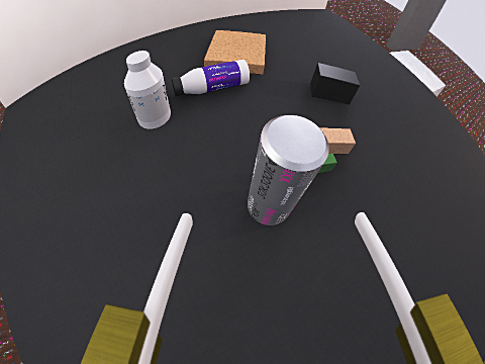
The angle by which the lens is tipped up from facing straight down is 28°.
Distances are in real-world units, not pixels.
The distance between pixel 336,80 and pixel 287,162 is 270 mm.
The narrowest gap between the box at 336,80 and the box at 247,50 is 90 mm.
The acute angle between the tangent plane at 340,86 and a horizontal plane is 89°.
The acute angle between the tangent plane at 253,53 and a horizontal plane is 0°.
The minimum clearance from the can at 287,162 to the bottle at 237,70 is 177 mm.
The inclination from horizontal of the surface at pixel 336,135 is 0°.
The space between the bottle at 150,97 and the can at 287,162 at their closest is 169 mm.
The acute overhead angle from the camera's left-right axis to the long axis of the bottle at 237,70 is 23°.
